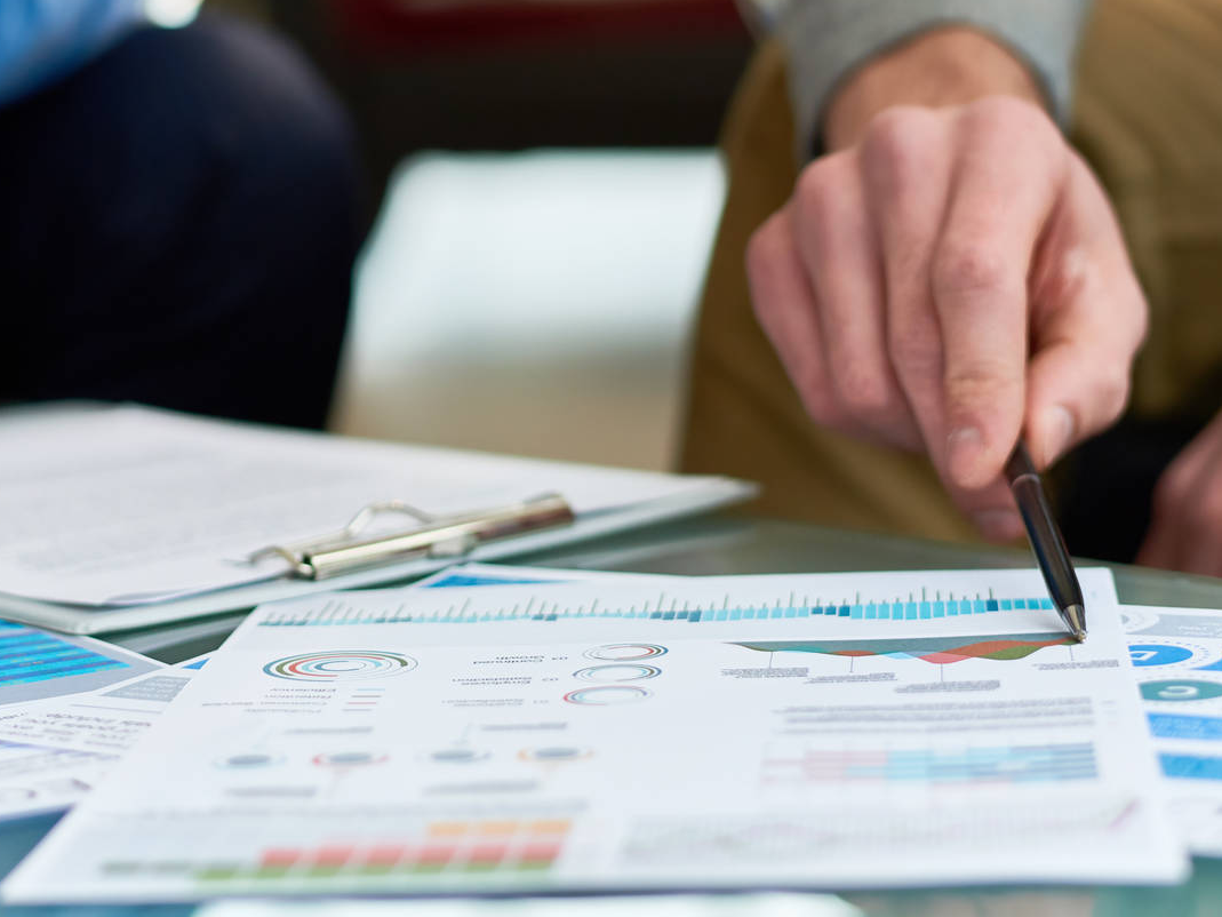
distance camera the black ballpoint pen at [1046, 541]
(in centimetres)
94.3 cm.
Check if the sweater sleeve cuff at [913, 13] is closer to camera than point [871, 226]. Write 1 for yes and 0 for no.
0
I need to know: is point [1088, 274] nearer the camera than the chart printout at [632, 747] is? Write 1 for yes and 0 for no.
0
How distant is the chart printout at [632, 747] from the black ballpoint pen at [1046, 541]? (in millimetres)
Looks like 176 mm.
